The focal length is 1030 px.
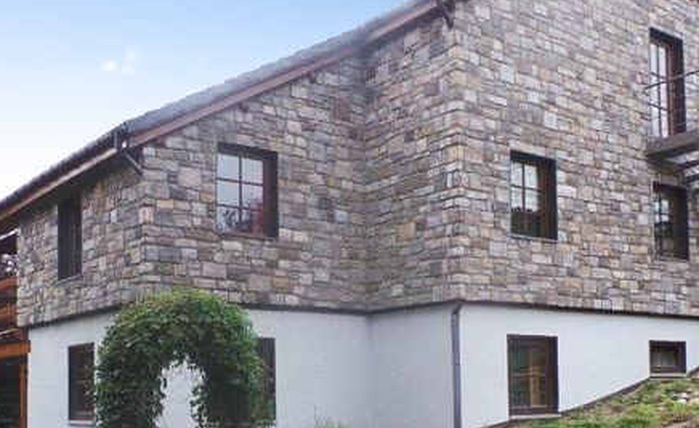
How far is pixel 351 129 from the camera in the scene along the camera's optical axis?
16.3 metres

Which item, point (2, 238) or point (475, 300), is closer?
point (475, 300)

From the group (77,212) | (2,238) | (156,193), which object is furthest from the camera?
(2,238)

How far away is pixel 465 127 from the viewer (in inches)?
584

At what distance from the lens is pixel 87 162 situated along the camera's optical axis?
14774 mm

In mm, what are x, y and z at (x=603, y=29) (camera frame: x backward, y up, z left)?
(-17369, 3123, -4299)

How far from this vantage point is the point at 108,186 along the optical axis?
15.0m

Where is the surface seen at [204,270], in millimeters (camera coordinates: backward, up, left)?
(-14274, -769, 1979)

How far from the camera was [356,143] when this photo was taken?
53.6 ft

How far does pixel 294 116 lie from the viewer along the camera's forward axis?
51.2ft

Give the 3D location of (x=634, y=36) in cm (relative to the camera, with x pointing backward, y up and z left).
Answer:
(-1799, 313, -499)

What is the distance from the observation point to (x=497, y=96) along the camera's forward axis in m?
15.4

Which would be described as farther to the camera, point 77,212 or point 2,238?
point 2,238

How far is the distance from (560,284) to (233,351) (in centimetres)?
611

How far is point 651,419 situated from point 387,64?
672cm

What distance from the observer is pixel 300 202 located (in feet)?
50.7

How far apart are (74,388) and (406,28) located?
24.6 feet

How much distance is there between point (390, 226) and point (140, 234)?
382 cm

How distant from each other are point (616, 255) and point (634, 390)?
2.20 m

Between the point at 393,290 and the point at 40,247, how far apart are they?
6.14 meters

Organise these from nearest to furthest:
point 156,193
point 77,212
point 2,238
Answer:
point 156,193, point 77,212, point 2,238

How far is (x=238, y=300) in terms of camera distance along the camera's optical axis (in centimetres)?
1444
